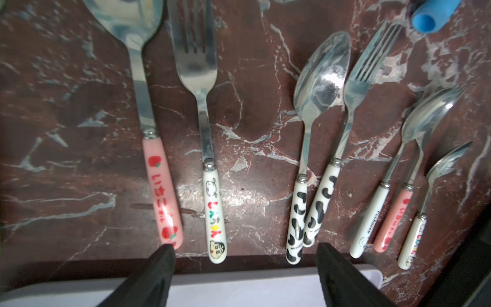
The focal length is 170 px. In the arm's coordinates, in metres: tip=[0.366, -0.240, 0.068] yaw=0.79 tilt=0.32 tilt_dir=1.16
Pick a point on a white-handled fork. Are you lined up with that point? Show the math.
White-handled fork: pixel (215, 217)
Going straight down, the gripper lands at: (227, 198)
Offset right in the image ≈ -0.012 m
Offset up in the image ≈ -0.006 m
Image right, in the arm's axes = (cos(yaw), sin(yaw)) = (cos(0.79), sin(0.79)) = (0.704, 0.710)
Image up, in the arm's axes = (-sin(yaw), cos(yaw)) = (-0.710, 0.704)
Move = offset right × image right + offset up × image up = -0.012 × (0.704, 0.710) + (-0.006) × (-0.710, 0.704) = (-0.004, -0.013) m
Target = tip + move = (0.366, -0.240) + (-0.004, -0.013) = (0.362, -0.253) m
Length of the move = √((-0.004)² + (-0.013)²) = 0.014 m
Lined up (within 0.02 m)? 0.014 < 0.02, so yes
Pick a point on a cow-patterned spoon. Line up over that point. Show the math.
Cow-patterned spoon: pixel (294, 228)
Going straight down, the gripper lands at: (227, 198)
Offset right in the image ≈ 0.057 m
Offset up in the image ≈ -0.033 m
Image right, in the arm's axes = (cos(yaw), sin(yaw)) = (cos(0.79), sin(0.79)) = (0.704, 0.710)
Image up, in the arm's axes = (-sin(yaw), cos(yaw)) = (-0.710, 0.704)
Move = offset right × image right + offset up × image up = 0.057 × (0.704, 0.710) + (-0.033) × (-0.710, 0.704) = (0.064, 0.017) m
Target = tip + move = (0.366, -0.240) + (0.064, 0.017) = (0.430, -0.223) m
Length of the move = √(0.064² + 0.017²) = 0.066 m
Lined up before the move (within 0.02 m)? 0.066 ≥ 0.02, so no
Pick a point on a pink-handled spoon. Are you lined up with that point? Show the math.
Pink-handled spoon: pixel (162, 196)
Going straight down, the gripper lands at: (227, 198)
Offset right in the image ≈ -0.044 m
Offset up in the image ≈ 0.017 m
Image right, in the arm's axes = (cos(yaw), sin(yaw)) = (cos(0.79), sin(0.79)) = (0.704, 0.710)
Image up, in the arm's axes = (-sin(yaw), cos(yaw)) = (-0.710, 0.704)
Move = offset right × image right + offset up × image up = -0.044 × (0.704, 0.710) + 0.017 × (-0.710, 0.704) = (-0.043, -0.019) m
Target = tip + move = (0.366, -0.240) + (-0.043, -0.019) = (0.323, -0.259) m
Length of the move = √((-0.043)² + (-0.019)²) = 0.047 m
Lined up (within 0.02 m)? 0.047 ≥ 0.02, so no
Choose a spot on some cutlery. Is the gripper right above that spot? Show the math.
Cutlery: pixel (318, 88)
Going straight down, the gripper lands at: (227, 198)
Offset right in the image ≈ 0.060 m
Offset up in the image ≈ 0.078 m
Image right, in the arm's axes = (cos(yaw), sin(yaw)) = (cos(0.79), sin(0.79)) = (0.704, 0.710)
Image up, in the arm's axes = (-sin(yaw), cos(yaw)) = (-0.710, 0.704)
Move = offset right × image right + offset up × image up = 0.060 × (0.704, 0.710) + 0.078 × (-0.710, 0.704) = (-0.013, 0.098) m
Target = tip + move = (0.366, -0.240) + (-0.013, 0.098) = (0.353, -0.142) m
Length of the move = √((-0.013)² + 0.098²) = 0.099 m
Lined up (within 0.02 m)? 0.099 ≥ 0.02, so no
